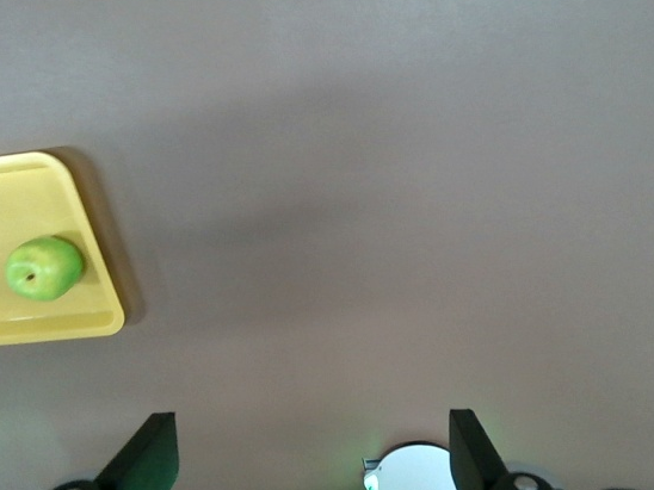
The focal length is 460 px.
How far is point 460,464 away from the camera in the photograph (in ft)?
0.44

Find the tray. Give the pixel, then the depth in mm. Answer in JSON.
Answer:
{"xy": [8, 196], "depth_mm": 612}

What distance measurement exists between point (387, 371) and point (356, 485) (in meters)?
0.26

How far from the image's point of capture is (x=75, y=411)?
77.4cm

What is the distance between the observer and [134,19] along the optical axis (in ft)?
1.67

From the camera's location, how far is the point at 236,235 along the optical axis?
609 mm

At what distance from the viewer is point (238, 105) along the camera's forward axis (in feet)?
1.76

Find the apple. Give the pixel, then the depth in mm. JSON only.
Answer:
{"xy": [45, 267], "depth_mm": 580}

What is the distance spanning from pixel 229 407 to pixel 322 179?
41.0 centimetres

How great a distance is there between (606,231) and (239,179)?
460mm

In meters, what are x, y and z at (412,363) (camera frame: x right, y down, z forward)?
(0.125, 0.173, 0.668)

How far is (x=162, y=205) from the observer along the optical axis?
601mm

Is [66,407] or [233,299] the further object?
[66,407]

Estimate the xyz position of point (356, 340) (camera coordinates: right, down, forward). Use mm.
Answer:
(42, 137, 661)

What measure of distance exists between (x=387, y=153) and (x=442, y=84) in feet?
0.32

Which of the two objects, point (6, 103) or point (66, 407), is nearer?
point (6, 103)

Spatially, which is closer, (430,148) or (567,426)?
(430,148)

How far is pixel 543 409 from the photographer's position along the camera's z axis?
2.242 feet

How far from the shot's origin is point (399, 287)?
24.35 inches
